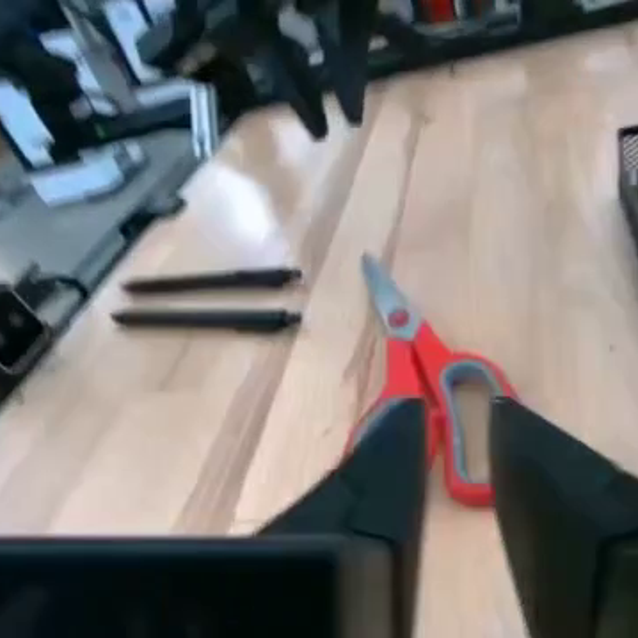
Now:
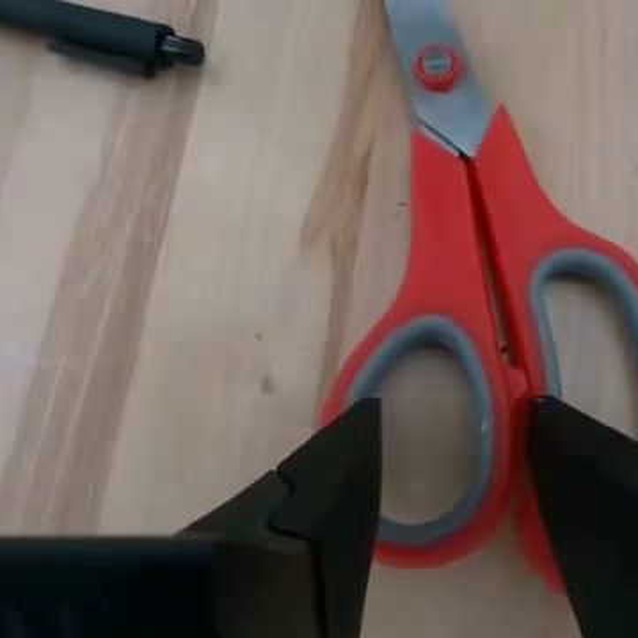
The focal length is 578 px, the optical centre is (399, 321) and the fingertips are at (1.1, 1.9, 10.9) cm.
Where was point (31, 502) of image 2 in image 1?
[199, 510]
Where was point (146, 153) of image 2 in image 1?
[272, 360]
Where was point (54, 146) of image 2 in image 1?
[232, 365]
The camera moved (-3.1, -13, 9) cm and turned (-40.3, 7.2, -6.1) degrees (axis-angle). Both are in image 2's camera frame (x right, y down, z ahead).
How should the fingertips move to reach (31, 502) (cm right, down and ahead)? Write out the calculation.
Same point in image 1: (199, 510)
Lens distortion: small
Corrected for the turn = (199, 510) rotated by (40.3, -7.2, 6.1) degrees = (103, 54)
Disparity in y = 54 − 502 = -448 px
Pixels from centre = 54 − 321 = -267 px
Depth = (focal length × move down − pixels from centre × move ahead) / disparity = (578 × (-13) − (-267) × 9) / (-448) = (-7514 − (-2403)) / (-448) = -5111 / (-448) = 11.4 cm
Right of the camera = (x − centre x) × depth / focal length = (31 − 399) × 11.4 / 578 = -7.3 cm
Down from the camera = (y − centre y) × depth / focal length = (502 − 321) × 11.4 / 578 = 3.6 cm
Offset = (right, down, depth) − fingertips = (-7.3, 3.6, 11.4) − (1.1, 1.9, 10.9) = (-8.4, 1.7, 0.5) cm
Between the fingers? no
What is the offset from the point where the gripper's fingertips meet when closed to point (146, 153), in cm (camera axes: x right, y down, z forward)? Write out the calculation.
Same point in image 1: (272, 360)
Lens distortion: small
Corrected for the turn = (272, 360) rotated by (40.3, -7.2, 6.1) degrees = (168, -140)
Disparity in y = -140 − 153 = -293 px
Pixels from centre = -140 − 321 = -461 px
Depth = (focal length × move down − pixels from centre × move ahead) / disparity = (578 × (-13) − (-461) × 9) / (-293) = (-7514 − (-4149)) / (-293) = -3365 / (-293) = 11.5 cm
Right of the camera = (x − centre x) × depth / focal length = (146 − 399) × 11.5 / 578 = -5.0 cm
Down from the camera = (y − centre y) × depth / focal length = (153 − 321) × 11.5 / 578 = -3.3 cm
Offset = (right, down, depth) − fingertips = (-5.0, -3.3, 11.5) − (1.1, 1.9, 10.9) = (-6.1, -5.2, 0.6) cm
Between the fingers? no
